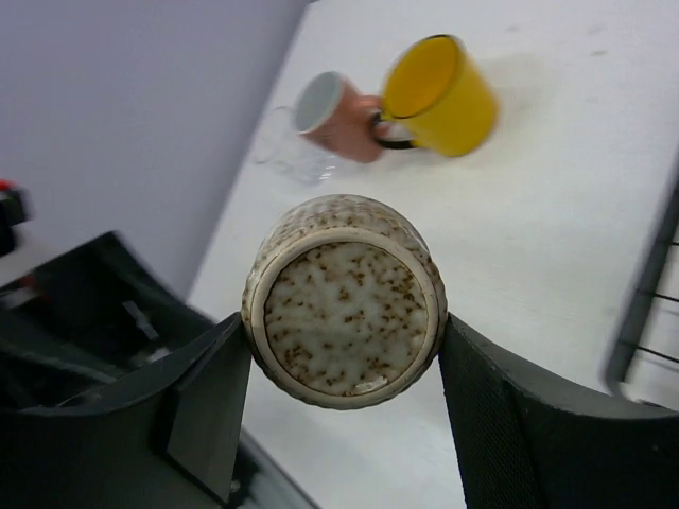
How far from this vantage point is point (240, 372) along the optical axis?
12.4cm

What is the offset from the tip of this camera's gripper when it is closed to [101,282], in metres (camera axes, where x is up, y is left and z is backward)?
(0.003, 0.169, -0.137)

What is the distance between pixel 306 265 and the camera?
0.407 ft

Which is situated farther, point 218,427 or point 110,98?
point 110,98

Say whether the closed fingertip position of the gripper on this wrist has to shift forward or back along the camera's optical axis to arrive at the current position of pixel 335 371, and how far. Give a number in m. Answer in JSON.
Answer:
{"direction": "back", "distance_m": 0.018}

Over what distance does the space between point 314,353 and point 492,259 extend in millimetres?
283

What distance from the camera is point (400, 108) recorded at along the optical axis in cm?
41.4

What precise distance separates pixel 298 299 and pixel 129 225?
2.232 feet

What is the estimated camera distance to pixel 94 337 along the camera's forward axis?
281mm

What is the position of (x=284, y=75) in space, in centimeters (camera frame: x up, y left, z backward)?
(34.4, 11.7, -77.1)

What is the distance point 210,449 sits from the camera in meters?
0.098

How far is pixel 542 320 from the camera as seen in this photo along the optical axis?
12.92 inches

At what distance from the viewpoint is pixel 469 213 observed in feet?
1.331

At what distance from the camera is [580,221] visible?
332 millimetres

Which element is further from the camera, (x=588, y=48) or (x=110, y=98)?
(x=110, y=98)

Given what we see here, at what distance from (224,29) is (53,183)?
0.390 meters

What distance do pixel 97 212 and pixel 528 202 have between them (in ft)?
2.098

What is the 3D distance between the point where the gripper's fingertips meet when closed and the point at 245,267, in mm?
526

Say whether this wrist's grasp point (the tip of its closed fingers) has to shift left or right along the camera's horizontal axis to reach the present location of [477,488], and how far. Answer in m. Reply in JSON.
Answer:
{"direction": "right", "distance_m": 0.032}

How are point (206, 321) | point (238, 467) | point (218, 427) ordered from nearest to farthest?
point (218, 427) → point (206, 321) → point (238, 467)

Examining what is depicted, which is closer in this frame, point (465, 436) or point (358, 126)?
point (465, 436)

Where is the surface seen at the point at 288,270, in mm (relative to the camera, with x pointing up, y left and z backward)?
(-3, 18, -124)

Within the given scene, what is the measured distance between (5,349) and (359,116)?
1.217ft

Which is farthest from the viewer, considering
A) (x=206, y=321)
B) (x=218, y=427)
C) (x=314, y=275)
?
(x=206, y=321)

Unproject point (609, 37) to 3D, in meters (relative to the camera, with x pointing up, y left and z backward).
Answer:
(0.197, -0.231, -0.364)

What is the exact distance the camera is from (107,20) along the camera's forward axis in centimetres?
62.5

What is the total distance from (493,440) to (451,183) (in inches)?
14.61
